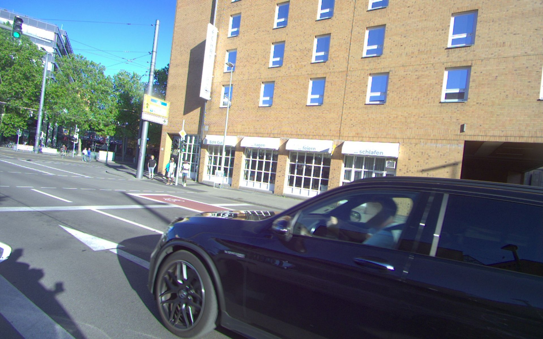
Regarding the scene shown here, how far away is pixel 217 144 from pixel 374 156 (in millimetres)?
11955

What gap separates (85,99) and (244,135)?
50.6 metres

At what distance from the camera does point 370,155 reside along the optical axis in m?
16.0

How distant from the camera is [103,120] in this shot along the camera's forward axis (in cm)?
5716

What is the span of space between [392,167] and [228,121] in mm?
12657

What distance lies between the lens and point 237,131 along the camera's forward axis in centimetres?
2151

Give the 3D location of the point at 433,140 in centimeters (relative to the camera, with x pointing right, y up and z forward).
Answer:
(847, 186, 1472)

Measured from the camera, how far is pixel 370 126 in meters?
16.4

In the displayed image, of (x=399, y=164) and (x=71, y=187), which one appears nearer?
(x=71, y=187)

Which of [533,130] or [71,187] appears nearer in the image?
[71,187]

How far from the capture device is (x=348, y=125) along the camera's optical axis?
1713cm

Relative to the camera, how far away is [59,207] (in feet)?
24.1

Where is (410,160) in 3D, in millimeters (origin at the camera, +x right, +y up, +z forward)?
(7526, 904, 15228)

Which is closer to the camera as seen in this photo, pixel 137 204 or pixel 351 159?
pixel 137 204

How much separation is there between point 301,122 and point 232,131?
585 centimetres

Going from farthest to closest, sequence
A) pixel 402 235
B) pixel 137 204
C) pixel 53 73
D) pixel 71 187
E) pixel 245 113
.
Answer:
pixel 53 73 > pixel 245 113 > pixel 71 187 > pixel 137 204 > pixel 402 235

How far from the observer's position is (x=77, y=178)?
15.6 meters

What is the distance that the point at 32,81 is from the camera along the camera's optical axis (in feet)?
157

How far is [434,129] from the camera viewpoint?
48.4 feet

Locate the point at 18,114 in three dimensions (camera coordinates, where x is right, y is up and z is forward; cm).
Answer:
(-4769, 1130, 5237)

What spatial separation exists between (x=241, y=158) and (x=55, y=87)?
54.0 m

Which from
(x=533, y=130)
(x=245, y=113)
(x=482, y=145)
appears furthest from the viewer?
(x=245, y=113)

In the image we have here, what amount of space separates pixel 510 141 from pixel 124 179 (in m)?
23.0
